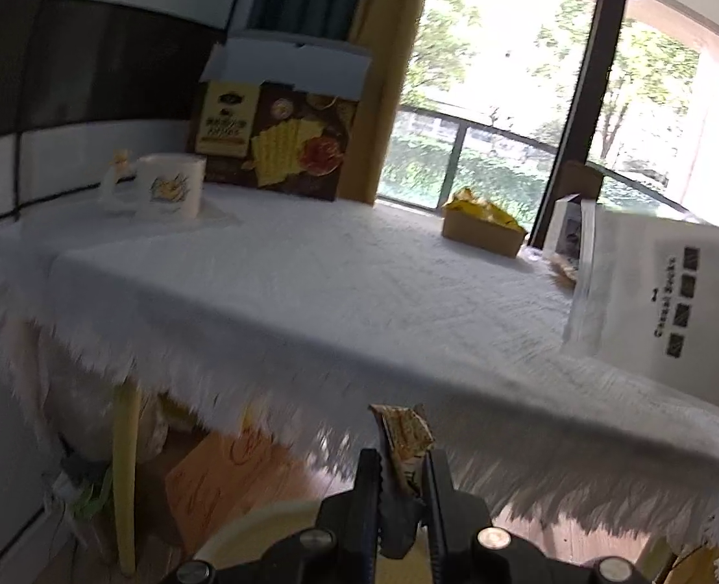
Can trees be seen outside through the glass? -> Yes, there are green trees outside.
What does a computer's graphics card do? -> It produces the images that are shown on the screen.
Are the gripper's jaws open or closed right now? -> Nearly closed, around a small wrapper
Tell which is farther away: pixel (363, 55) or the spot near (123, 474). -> pixel (363, 55)
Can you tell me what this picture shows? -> A gripper holds a small wrapped item in front of a table with a fringed pale cloth, on which there are a mug, boxes and a white bag, near a bright window.
